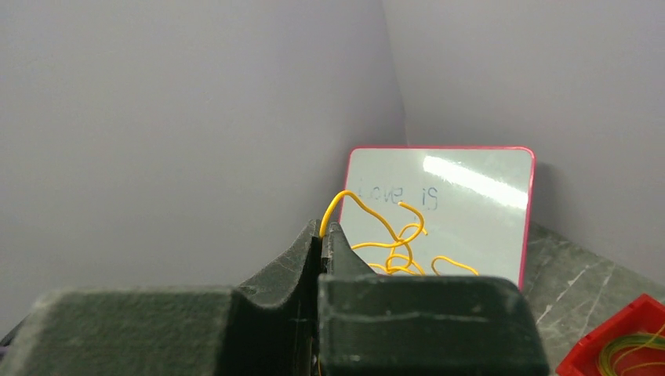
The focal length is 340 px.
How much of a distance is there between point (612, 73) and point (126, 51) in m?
0.752

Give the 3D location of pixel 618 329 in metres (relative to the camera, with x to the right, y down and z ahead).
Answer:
(0.433, 0.221, 0.521)

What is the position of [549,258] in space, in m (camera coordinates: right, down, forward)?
(0.436, 0.150, 0.698)

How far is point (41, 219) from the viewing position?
56.9 cm

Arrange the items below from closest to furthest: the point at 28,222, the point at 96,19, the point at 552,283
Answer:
the point at 96,19 → the point at 28,222 → the point at 552,283

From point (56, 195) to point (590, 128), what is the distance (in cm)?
90.6

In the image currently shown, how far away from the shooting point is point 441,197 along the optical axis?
2.321 ft

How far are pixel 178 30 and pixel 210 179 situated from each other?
28.6 centimetres

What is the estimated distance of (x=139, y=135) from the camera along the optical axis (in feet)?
1.990

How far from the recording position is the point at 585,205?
2.119 ft

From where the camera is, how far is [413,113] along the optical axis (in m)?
0.933

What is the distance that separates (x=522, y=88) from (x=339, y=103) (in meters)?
0.395

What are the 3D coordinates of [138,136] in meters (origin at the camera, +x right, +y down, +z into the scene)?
(-0.358, -0.089, 0.604)

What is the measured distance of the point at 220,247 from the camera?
78.9cm

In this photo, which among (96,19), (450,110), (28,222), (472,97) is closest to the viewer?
(96,19)

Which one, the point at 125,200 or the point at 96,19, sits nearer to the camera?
the point at 96,19

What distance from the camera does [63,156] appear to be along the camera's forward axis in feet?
1.813

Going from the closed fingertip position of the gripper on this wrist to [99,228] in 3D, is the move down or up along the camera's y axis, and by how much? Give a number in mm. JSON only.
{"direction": "down", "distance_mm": 59}

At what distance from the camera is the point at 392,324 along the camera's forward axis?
3.2cm

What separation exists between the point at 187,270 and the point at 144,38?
479mm

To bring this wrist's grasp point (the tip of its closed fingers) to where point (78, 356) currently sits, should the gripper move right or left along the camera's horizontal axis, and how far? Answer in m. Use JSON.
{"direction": "left", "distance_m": 0.017}

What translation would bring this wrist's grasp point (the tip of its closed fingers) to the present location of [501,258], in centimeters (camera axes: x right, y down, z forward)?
(30.4, 11.3, 47.1)

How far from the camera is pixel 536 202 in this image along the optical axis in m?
0.740

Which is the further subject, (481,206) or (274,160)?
(274,160)

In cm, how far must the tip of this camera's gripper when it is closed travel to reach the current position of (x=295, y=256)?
5.0

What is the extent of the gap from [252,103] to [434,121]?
1.513 feet
